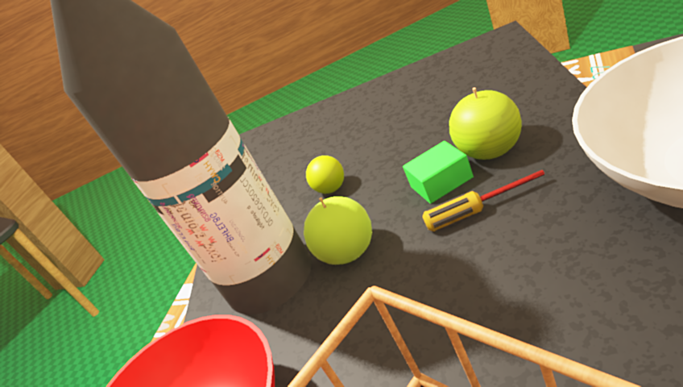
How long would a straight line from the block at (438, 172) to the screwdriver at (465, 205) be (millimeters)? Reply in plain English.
roughly 47 mm
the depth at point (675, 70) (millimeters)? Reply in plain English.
457 mm.
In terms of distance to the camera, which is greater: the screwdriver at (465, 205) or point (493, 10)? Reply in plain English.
point (493, 10)
